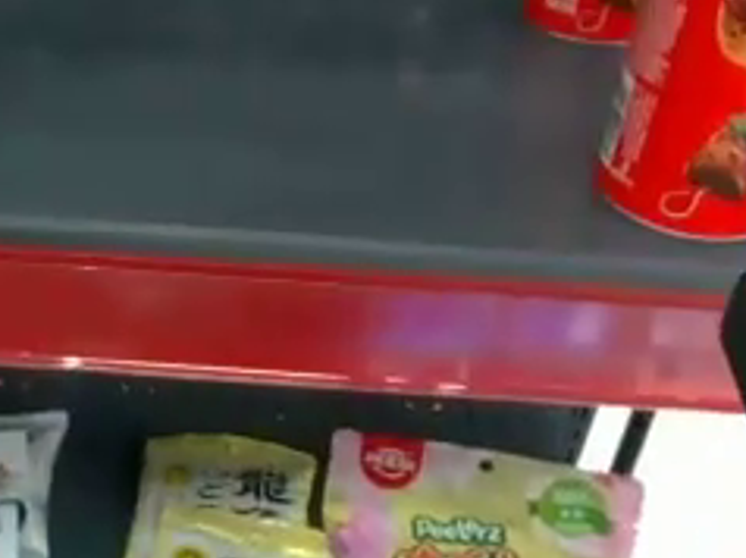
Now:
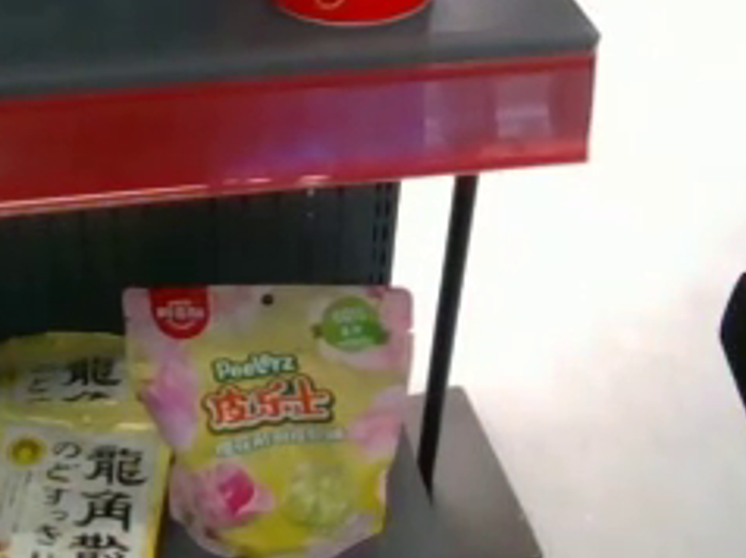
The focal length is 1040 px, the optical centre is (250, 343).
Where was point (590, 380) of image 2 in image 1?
out of view
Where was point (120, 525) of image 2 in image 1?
out of view
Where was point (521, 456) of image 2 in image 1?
out of view
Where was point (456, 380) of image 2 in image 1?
hidden
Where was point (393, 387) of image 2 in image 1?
out of view
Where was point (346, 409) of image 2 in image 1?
out of view
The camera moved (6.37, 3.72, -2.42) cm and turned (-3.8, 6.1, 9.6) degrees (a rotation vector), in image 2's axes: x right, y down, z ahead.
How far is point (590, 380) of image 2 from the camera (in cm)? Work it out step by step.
Match in image 1: out of view, so can't triangulate
Estimated depth ≈ 151.2 cm
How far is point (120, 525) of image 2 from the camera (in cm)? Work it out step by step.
Match in image 1: out of view, so can't triangulate
Estimated depth ≈ 70.6 cm
